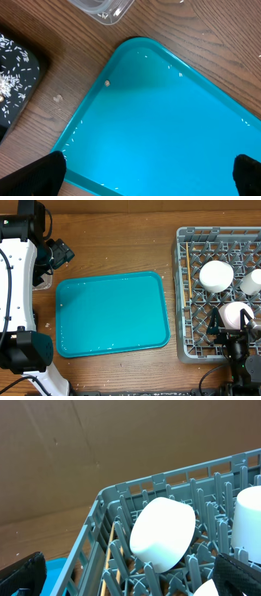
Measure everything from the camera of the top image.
Should you shift left or right to be lined up with the teal tray at [182, 119]?
(A) left
(B) right
-> B
How far must you still advance to be level with the teal tray at [182, 119]?
(A) 13.9 cm
(B) 20.2 cm
(C) 29.4 cm
(D) 9.5 cm
-> B
